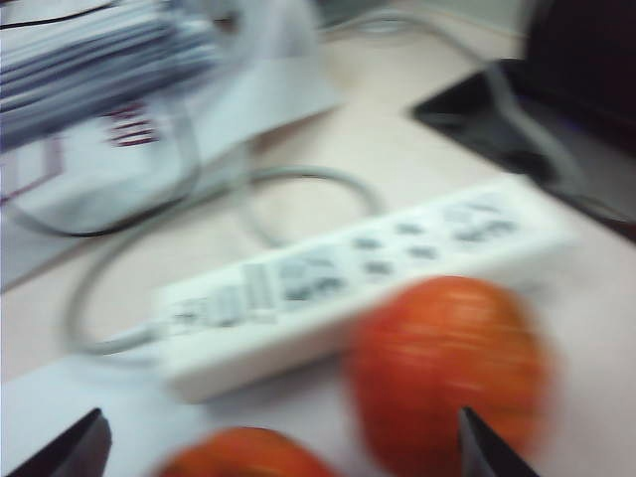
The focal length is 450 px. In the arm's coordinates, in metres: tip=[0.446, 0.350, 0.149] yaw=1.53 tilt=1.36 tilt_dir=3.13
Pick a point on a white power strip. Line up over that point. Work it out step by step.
White power strip: pixel (349, 278)
Where the gripper would land: below the image
Offset right in the image ≈ 0.009 m
Offset up in the image ≈ 0.097 m
Image right, in the arm's axes = (cos(yaw), sin(yaw)) = (cos(1.53), sin(1.53)) = (0.041, 0.999)
Image up, in the arm's axes = (-sin(yaw), cos(yaw)) = (-0.999, 0.041)
Move = offset right · image right + offset up · image up = 0.009 · (0.041, 0.999) + 0.097 · (-0.999, 0.041) = (-0.097, 0.013) m
New position = tip + move = (0.446, 0.350) + (-0.097, 0.013) = (0.349, 0.363) m
Distance to move = √((-0.097)² + 0.013²) = 0.098 m
Lined up already (within 0.02 m)? 0.098 ≥ 0.02, so no
